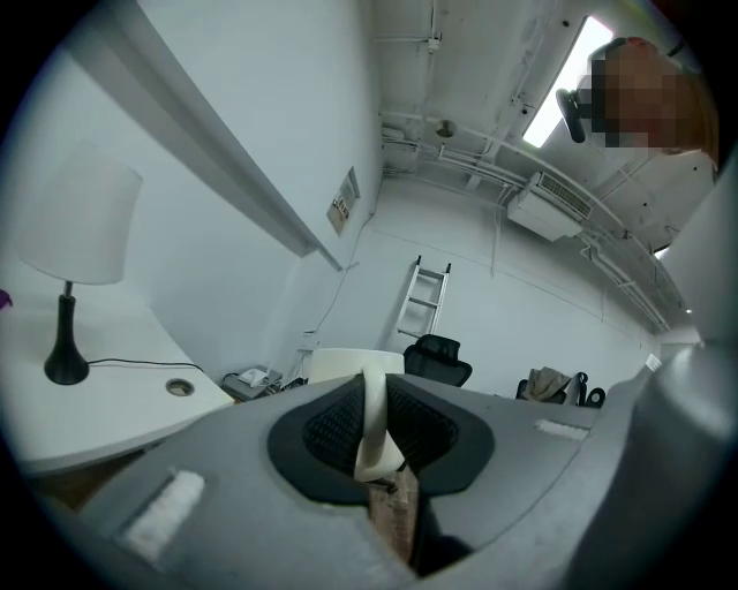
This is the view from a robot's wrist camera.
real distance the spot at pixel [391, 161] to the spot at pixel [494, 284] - 2.06 metres.
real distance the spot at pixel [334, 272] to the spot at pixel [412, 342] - 1.15 metres.
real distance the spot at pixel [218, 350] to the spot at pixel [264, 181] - 0.94 metres.
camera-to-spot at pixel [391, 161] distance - 2.01 metres.
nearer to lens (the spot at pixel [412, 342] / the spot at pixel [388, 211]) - The spot at pixel [412, 342].
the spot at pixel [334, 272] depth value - 1.89 metres.
